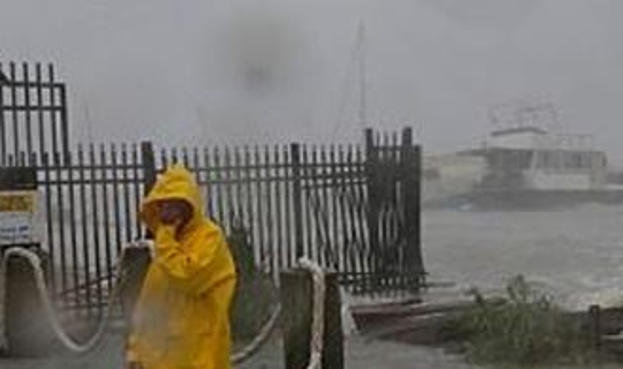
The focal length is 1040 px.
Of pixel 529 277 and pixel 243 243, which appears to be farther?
pixel 529 277

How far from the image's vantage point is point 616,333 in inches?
387

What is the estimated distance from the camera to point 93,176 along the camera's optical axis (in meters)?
11.1

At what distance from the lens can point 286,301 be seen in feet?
23.2

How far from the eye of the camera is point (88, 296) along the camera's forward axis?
11413mm

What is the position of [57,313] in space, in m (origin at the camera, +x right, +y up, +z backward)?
(-2.70, -1.36, -10.87)

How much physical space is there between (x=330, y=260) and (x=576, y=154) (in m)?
59.0

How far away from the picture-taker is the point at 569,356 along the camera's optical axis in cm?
918

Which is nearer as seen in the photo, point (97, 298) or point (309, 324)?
point (309, 324)

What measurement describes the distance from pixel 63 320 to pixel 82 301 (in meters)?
1.26

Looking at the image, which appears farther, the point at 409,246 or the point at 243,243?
the point at 409,246

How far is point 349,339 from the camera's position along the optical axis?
1038 centimetres

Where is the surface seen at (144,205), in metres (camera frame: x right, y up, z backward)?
(-0.80, -0.10, -4.99)

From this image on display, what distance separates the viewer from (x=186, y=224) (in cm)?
498

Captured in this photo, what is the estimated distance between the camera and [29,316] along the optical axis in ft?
32.3

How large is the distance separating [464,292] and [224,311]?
10537 mm

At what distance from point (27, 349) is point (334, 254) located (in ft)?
14.5

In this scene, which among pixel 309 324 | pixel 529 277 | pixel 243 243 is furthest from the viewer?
pixel 529 277

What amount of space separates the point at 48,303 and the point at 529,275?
13.0 metres

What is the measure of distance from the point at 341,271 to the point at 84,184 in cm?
366

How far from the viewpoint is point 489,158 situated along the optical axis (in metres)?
67.3

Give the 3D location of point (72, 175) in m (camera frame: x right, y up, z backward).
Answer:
(-2.55, 0.10, -11.05)

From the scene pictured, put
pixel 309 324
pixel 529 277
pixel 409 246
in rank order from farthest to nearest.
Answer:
pixel 529 277 → pixel 409 246 → pixel 309 324
